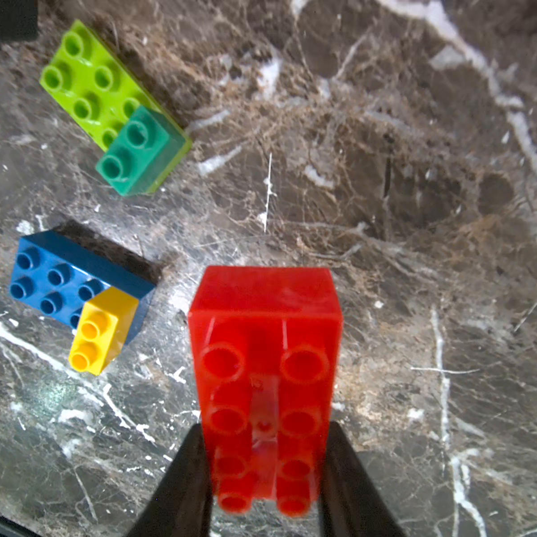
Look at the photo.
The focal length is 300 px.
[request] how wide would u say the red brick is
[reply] 3.1cm.
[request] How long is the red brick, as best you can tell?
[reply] 6.4cm.
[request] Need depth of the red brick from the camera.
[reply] 6.3cm.
